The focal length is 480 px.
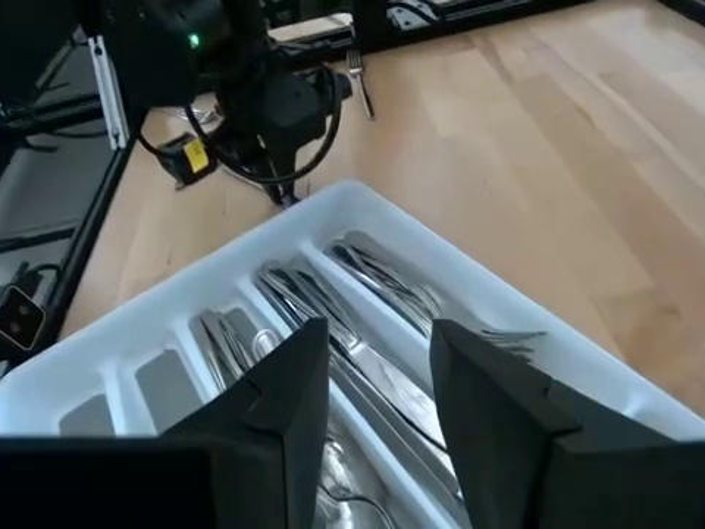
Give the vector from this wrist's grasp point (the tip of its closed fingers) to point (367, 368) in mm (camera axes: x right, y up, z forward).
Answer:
(3, -49, 203)

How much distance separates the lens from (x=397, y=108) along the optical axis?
0.57 meters

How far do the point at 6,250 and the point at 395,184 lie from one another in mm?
2159

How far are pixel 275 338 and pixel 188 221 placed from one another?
212 mm

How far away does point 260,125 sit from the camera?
0.36m

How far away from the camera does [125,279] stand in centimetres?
44.1

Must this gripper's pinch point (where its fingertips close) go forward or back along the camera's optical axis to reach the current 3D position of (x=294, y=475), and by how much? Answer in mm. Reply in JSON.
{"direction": "back", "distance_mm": 46}

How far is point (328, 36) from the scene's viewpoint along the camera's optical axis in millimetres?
693

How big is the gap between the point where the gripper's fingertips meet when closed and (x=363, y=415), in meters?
0.20

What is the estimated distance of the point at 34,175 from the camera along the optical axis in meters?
2.40

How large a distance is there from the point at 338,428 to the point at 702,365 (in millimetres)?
223

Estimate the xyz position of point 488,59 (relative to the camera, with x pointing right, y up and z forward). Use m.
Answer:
(0.172, 0.260, 0.609)

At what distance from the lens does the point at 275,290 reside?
0.37 meters

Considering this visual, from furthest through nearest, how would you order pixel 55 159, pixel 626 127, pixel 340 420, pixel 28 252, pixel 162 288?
pixel 55 159
pixel 28 252
pixel 626 127
pixel 162 288
pixel 340 420

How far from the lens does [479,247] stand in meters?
0.39

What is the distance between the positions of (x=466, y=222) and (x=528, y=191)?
0.07 m

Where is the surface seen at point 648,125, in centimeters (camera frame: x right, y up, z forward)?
(28.1, 13.2, 45.9)

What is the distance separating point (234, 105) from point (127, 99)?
1.262ft

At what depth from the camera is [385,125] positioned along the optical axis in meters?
0.54

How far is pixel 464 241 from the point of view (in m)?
0.40

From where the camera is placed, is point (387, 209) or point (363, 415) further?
point (387, 209)

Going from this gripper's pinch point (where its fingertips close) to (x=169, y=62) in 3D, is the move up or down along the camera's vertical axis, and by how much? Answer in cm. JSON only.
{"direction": "up", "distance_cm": 14.2}

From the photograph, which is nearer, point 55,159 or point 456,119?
point 456,119

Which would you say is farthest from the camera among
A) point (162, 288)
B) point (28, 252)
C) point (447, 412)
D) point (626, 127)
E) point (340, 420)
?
point (28, 252)

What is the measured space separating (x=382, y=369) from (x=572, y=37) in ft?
1.74

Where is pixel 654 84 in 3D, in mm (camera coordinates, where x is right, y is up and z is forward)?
(316, 188, 505)

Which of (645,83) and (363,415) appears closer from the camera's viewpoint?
(363,415)
